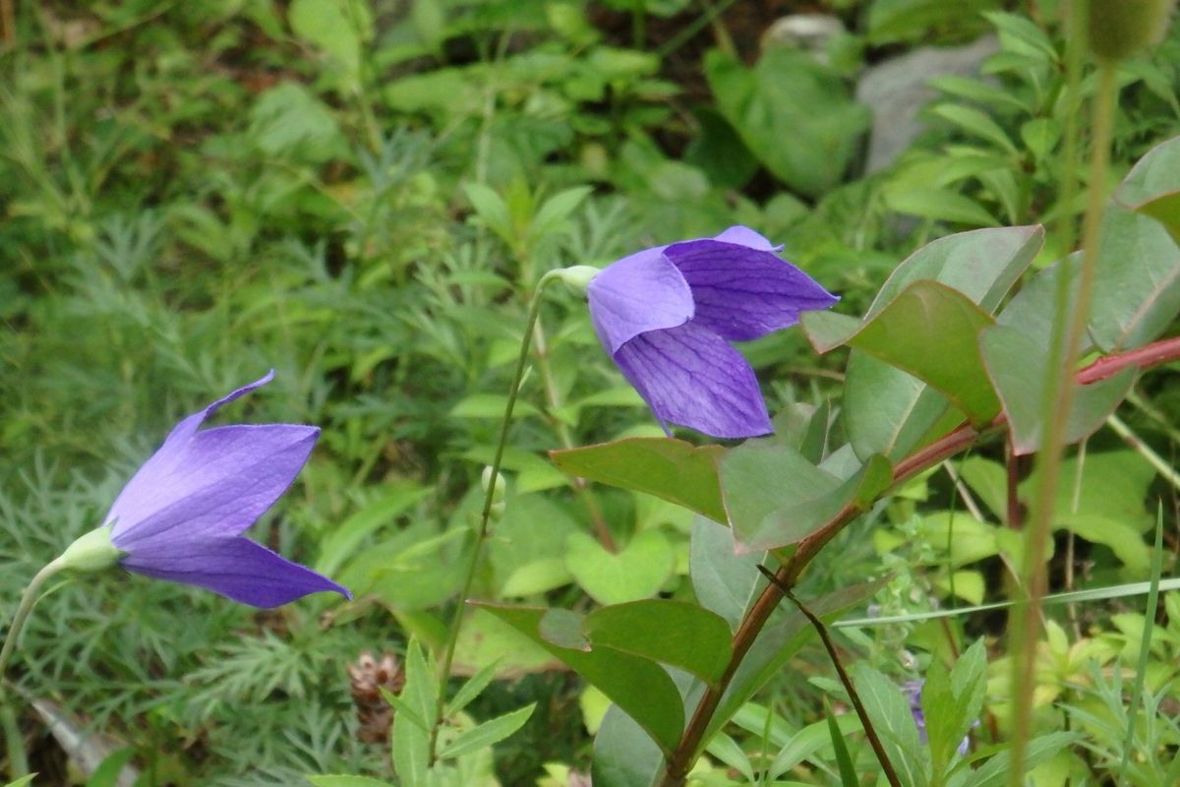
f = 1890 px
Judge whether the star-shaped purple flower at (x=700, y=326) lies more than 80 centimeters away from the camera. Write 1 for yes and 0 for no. 0
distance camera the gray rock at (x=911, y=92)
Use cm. roughly 99.2 centimeters
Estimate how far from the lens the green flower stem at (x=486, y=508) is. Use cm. roughly 44.0 centimeters
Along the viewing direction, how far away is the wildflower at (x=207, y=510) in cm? roughly 39.4 centimeters
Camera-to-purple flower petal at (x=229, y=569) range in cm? roughly 39.5 centimeters
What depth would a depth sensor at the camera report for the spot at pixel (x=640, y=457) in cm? roughly 35.5 centimeters
